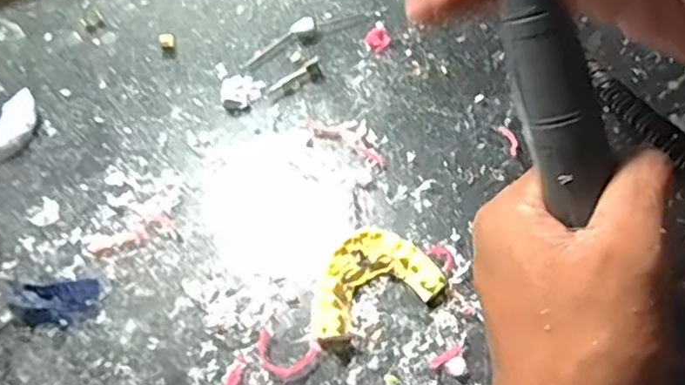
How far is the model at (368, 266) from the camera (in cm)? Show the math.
Endpoints: (310, 334), (444, 274)
Actual size ≈ 6.8 cm
Apparent size = √((444 − 310)² + (334 − 274)²) = 147 px
Focal length ≈ 640 px
Depth = focal length × actual size / apparent size = 640 × 6.8 / 147 = 29.6 cm
